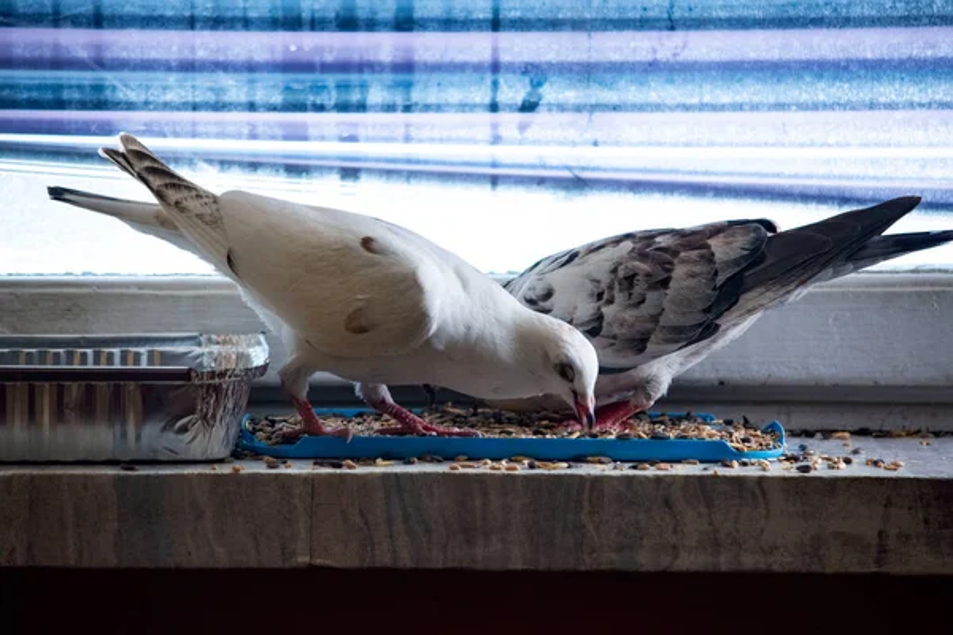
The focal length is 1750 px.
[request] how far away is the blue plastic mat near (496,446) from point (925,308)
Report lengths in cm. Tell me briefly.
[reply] Roughly 32.3 centimeters.
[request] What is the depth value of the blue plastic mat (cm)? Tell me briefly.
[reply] Estimated at 96.9 centimeters.
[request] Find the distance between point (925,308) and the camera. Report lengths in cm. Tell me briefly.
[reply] Maybe 111.9 centimeters.
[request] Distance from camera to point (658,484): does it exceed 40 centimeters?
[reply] Yes
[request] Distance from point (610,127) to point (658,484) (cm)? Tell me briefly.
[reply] Roughly 31.4 centimeters.
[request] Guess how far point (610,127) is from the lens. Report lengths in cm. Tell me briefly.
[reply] Roughly 114.9 centimeters.
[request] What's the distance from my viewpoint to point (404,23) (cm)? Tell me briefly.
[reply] Looks like 115.0 centimeters.
